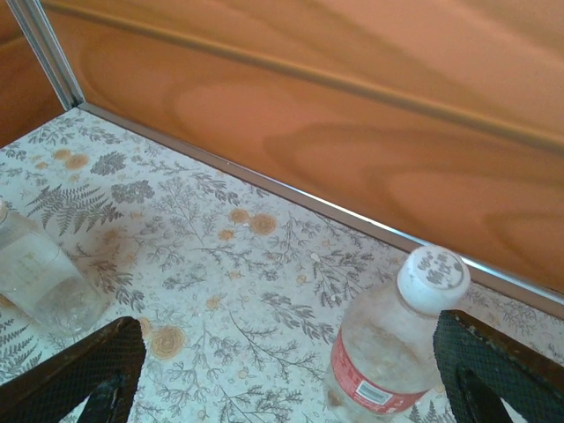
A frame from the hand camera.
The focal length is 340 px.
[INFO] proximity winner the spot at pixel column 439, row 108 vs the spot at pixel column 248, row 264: spot at pixel column 439, row 108
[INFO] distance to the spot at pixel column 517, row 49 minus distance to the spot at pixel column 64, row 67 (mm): -392
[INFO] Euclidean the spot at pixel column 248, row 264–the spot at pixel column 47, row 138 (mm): 483
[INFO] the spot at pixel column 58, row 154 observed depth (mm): 609
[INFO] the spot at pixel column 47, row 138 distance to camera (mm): 639
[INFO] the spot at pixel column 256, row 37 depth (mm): 437
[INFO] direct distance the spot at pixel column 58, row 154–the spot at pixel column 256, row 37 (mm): 423
